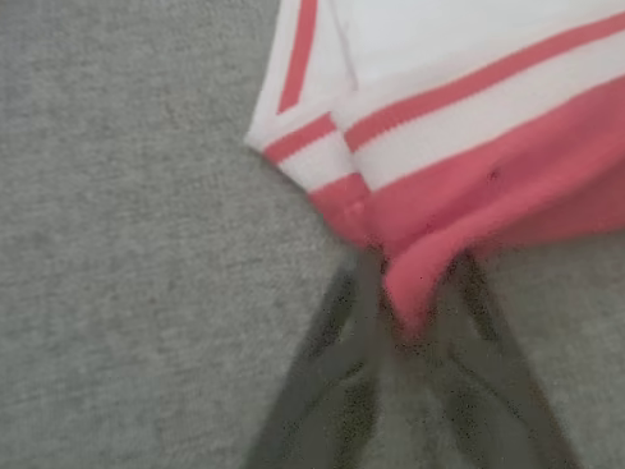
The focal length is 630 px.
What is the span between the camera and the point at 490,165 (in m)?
0.099

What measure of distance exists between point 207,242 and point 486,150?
0.049m

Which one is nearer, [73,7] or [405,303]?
[405,303]

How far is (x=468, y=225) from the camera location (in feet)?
0.322

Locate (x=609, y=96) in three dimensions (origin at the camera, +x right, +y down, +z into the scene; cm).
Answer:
(5.1, -2.4, 10.2)

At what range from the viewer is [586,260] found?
10.9 centimetres

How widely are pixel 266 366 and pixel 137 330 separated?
21mm

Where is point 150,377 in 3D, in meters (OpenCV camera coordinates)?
(-0.025, 0.022, 0.102)

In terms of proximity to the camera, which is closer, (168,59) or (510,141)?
(510,141)

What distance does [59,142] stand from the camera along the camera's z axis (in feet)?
0.387

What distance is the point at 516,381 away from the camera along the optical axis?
0.074 m

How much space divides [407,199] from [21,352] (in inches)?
2.53

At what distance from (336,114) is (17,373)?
0.064 m

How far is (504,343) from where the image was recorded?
3.17 inches

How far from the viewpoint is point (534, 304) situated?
0.106 m

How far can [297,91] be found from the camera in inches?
4.69

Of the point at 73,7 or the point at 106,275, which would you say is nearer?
the point at 106,275

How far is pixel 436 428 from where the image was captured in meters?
0.097

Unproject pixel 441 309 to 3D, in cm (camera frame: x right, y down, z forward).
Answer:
(1.9, 1.1, 9.0)

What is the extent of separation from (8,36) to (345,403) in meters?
0.101

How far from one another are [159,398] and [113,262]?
2.4cm
